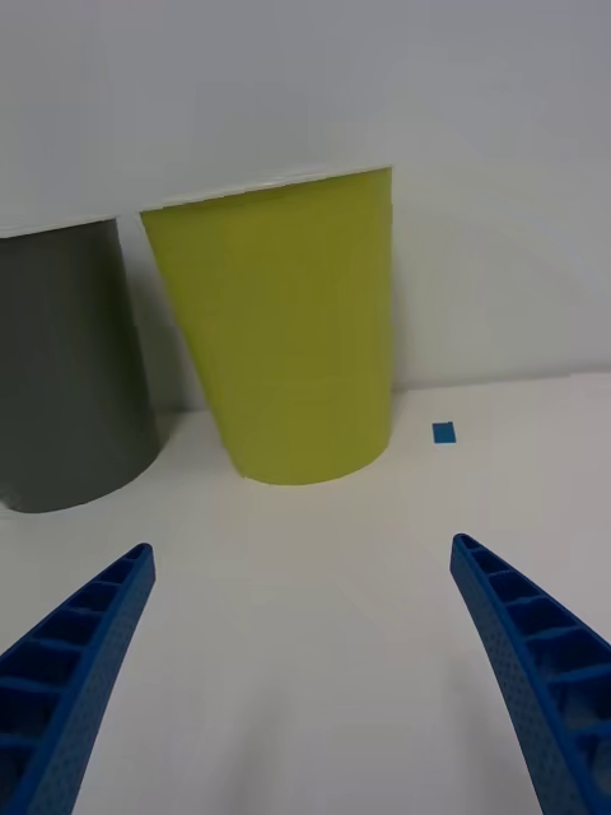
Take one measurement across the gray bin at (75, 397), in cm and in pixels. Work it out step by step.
Physical size: about 22.9 cm
Edge pixels: (38, 233), (85, 501)
Apparent size = sqrt((85 - 38)^2 + (501 - 233)^2) = 272 px
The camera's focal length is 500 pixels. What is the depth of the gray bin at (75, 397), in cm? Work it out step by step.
Distance = focal length * physical size / apparent size = 500 * 22.9 / 272 = 42.1 cm
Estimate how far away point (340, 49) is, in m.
0.428
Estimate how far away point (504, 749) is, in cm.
21.0
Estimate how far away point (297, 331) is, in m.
0.362
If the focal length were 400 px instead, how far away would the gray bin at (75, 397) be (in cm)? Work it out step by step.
Distance = focal length * physical size / apparent size = 400 * 22.9 / 272 = 33.7 cm
